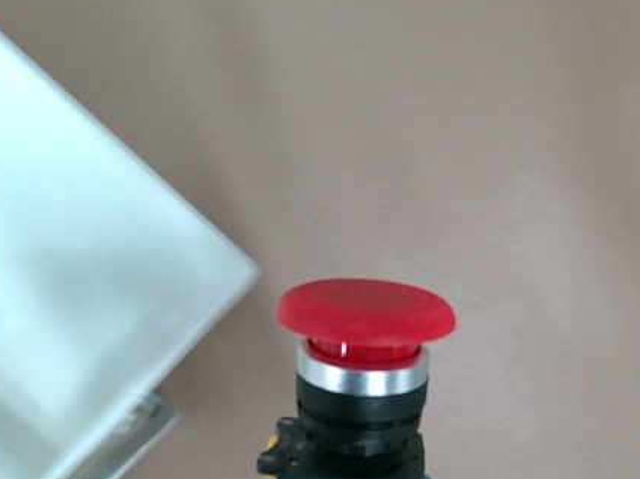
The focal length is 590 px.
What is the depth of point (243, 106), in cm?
44.5
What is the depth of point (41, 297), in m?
0.302
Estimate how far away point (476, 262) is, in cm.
47.3
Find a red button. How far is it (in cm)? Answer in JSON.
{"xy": [357, 321], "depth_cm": 11.8}
